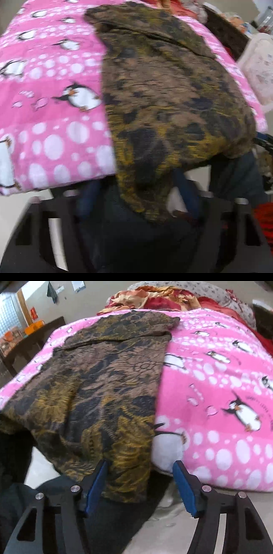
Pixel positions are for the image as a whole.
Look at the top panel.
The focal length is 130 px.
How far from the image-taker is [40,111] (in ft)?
0.33

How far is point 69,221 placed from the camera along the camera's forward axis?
51 millimetres

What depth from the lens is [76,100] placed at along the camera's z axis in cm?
12.5

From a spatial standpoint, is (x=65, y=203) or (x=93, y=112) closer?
(x=65, y=203)

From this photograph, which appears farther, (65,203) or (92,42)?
(92,42)

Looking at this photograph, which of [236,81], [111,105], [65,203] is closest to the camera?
[65,203]

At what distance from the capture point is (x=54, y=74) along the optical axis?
0.13m

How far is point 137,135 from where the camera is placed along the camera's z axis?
0.426 feet

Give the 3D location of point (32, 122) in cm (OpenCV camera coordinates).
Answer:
(-9.9, -1.4, 9.3)

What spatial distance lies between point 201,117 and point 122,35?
0.22 m

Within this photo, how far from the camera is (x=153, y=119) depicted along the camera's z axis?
0.473 feet

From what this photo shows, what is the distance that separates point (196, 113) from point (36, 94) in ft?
0.68

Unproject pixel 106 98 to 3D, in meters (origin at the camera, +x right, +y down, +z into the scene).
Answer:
(-0.034, -0.043, 0.140)

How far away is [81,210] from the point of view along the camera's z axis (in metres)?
0.07

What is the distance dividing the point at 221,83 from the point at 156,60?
0.624 ft

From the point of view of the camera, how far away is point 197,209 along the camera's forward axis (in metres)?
0.07

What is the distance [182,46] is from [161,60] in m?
0.14
